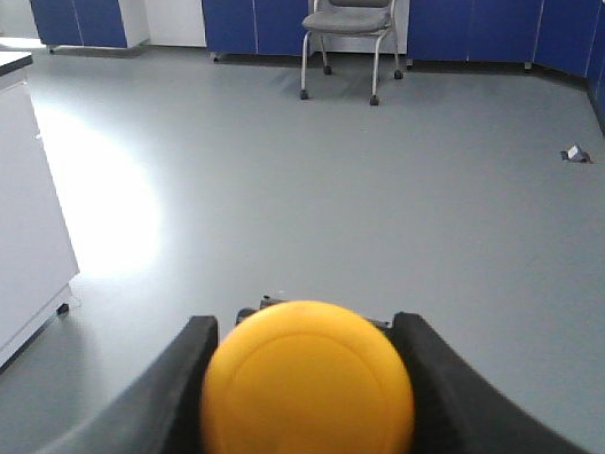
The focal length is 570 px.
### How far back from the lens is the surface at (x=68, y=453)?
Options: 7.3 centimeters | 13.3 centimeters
7.3 centimeters

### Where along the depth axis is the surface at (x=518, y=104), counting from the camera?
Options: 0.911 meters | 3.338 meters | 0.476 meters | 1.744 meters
3.338 meters

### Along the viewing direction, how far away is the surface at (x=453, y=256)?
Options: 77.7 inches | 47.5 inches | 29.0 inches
77.7 inches

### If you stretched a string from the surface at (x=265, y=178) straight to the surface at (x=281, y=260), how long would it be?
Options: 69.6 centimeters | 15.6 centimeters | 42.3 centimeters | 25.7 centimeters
69.6 centimeters

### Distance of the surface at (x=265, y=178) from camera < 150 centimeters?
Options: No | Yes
No

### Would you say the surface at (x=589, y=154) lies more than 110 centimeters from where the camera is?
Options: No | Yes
Yes

